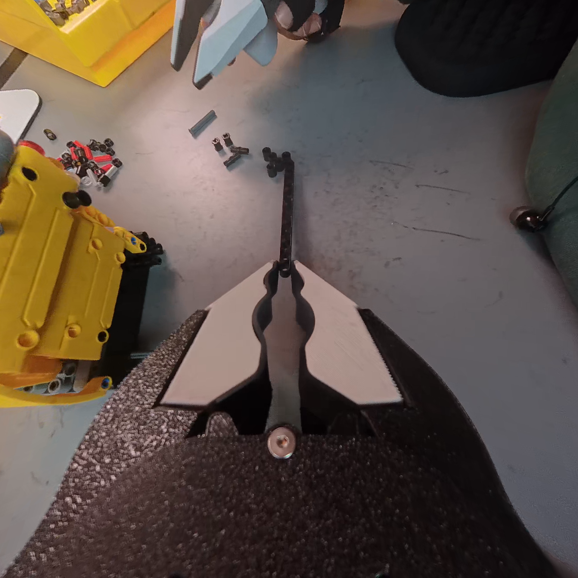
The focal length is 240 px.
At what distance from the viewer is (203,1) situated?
0.169 metres

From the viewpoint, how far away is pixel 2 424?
161mm

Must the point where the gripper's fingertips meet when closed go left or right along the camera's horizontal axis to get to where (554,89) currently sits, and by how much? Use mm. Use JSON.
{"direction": "right", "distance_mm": 171}

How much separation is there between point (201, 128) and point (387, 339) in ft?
0.832

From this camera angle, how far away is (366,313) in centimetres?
9.4

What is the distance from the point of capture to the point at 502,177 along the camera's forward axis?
17.5 centimetres

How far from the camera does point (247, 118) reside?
8.94 inches

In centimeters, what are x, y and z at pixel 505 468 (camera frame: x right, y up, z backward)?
(11.0, -9.1, -12.3)

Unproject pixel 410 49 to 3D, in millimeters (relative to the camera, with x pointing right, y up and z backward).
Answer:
(107, 211, -213)

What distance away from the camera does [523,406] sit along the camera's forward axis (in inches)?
5.13

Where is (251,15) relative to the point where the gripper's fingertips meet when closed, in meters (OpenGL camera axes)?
(-0.024, 0.161, -0.003)

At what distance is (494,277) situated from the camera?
154 millimetres

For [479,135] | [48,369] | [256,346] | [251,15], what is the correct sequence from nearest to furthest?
1. [256,346]
2. [48,369]
3. [251,15]
4. [479,135]

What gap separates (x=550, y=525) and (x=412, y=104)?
285mm

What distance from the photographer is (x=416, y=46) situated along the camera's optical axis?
209 millimetres

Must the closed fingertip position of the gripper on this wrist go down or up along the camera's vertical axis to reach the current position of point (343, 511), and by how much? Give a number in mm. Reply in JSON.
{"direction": "down", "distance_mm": 54}

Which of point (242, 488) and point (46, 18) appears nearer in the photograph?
point (242, 488)

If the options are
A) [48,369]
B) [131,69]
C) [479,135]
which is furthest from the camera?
[131,69]

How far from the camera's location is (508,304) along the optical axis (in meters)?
0.148

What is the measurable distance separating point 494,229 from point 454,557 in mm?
188

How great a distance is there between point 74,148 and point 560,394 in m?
0.417

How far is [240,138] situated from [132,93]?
148 mm

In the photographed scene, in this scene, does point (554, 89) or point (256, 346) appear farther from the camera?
point (554, 89)

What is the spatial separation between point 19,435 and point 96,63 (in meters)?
0.334

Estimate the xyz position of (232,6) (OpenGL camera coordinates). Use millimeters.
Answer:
(-36, 179, -154)

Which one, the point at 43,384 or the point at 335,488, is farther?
the point at 43,384

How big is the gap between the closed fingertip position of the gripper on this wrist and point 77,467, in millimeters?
122
